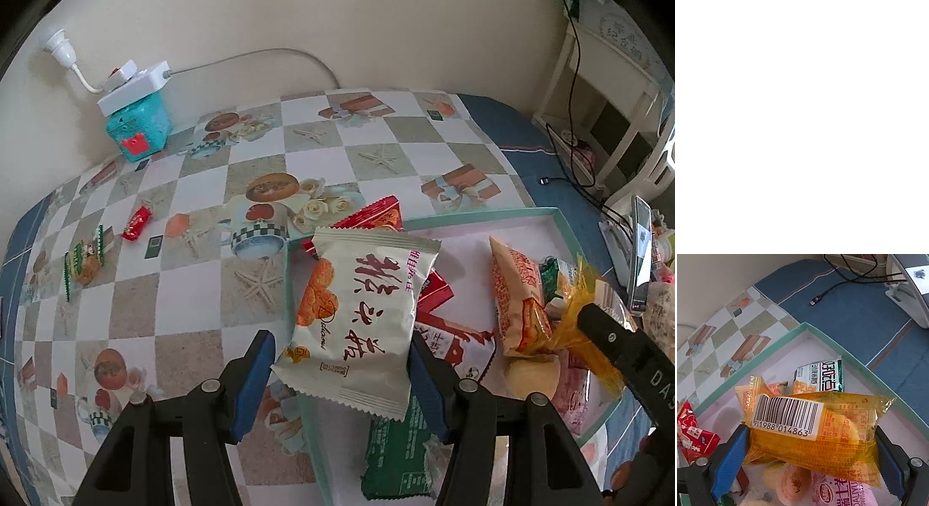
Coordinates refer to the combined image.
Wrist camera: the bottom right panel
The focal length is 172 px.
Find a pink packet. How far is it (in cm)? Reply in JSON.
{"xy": [840, 495], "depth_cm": 11.4}
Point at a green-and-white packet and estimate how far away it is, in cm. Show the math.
Location: (821, 375)
Edge pixels: (794, 377), (842, 375)
Apparent span = sqrt((842 - 794)^2 + (377 - 375)^2) = 48 px
Real span: about 5.2 cm
Depth = focal length * real span / apparent span = 172 * 5.2 / 48 = 18.6 cm
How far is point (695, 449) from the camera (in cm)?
17.5
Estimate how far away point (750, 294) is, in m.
0.371
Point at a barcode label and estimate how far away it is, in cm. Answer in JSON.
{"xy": [788, 416], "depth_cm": 10.1}
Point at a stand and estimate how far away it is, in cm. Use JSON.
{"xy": [910, 304], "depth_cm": 23.0}
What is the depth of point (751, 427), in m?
0.110
